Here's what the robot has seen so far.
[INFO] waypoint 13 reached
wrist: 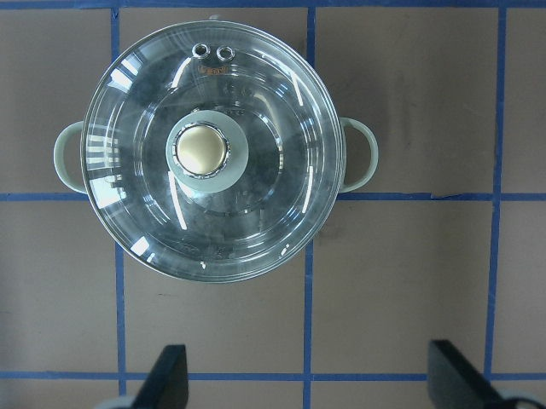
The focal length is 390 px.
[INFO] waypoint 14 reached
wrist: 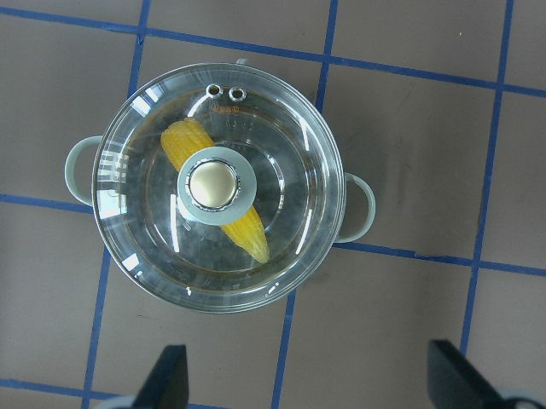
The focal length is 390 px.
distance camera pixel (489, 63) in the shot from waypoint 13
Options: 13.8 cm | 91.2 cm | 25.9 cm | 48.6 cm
48.6 cm
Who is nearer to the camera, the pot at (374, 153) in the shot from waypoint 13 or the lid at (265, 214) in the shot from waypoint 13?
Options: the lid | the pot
the pot
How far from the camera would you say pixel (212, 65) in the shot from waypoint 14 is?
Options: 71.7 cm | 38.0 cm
38.0 cm
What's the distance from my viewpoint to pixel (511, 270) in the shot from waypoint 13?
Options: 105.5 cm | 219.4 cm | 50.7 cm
50.7 cm
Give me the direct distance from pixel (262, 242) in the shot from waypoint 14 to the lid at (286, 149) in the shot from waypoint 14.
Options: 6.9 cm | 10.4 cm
10.4 cm
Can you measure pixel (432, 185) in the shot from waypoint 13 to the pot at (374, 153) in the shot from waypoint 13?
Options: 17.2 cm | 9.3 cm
17.2 cm
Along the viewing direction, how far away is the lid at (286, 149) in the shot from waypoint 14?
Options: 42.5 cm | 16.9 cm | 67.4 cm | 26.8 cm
42.5 cm
